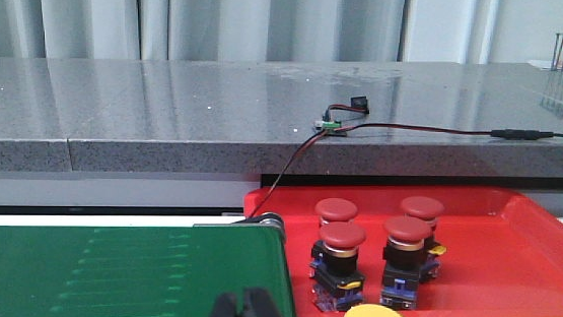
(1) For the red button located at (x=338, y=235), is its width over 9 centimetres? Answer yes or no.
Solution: No
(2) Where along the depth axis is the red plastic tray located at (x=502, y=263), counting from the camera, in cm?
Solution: Close to 50.3 centimetres.
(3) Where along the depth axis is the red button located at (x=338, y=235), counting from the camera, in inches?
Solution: Estimated at 15.7 inches.
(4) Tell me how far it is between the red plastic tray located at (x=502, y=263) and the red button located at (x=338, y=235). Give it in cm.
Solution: Best guess: 21.5 centimetres.
